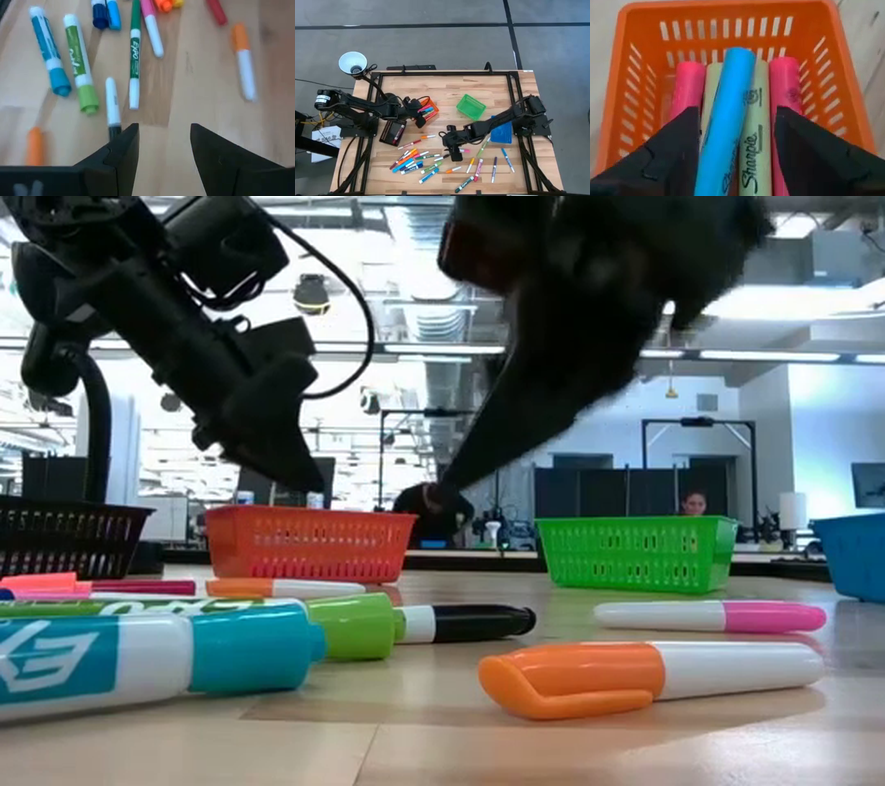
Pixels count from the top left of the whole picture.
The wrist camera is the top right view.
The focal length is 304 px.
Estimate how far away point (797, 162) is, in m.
0.09
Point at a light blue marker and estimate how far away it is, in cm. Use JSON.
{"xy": [722, 141], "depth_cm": 14.7}
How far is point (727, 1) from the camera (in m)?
0.16
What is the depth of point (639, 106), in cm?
16.2
